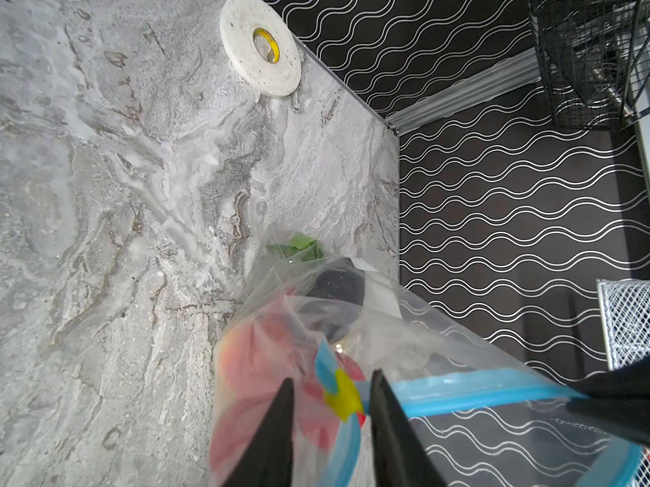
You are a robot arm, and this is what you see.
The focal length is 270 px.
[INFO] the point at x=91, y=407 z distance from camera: 21.9 cm
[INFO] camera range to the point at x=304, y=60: 42.3 cm
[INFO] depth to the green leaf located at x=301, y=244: 38.0 cm
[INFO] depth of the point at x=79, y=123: 22.5 cm
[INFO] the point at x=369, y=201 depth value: 52.0 cm
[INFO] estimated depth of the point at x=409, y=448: 6.5 cm
